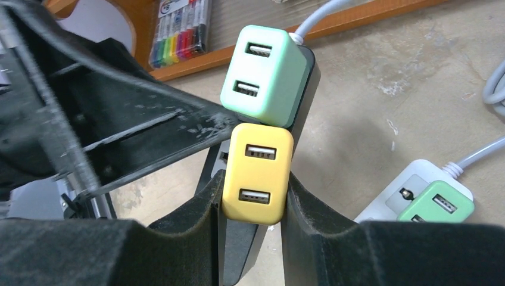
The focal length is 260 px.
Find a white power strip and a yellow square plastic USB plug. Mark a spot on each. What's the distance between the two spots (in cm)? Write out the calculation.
White power strip: pixel (421, 173), depth ≈ 20.2 cm
Yellow square plastic USB plug: pixel (258, 167), depth ≈ 10.5 cm
Offset across the image ≈ 13.0 cm
Depth offset = 20.2 - 10.5 = 9.7 cm
Straight-line distance = sqrt(offset across the image^2 + depth offset^2) = sqrt(13.0^2 + 9.7^2) = 16.2 cm
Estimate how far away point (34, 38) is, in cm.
12.5
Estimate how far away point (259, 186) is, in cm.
10.4
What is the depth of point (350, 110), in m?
0.270
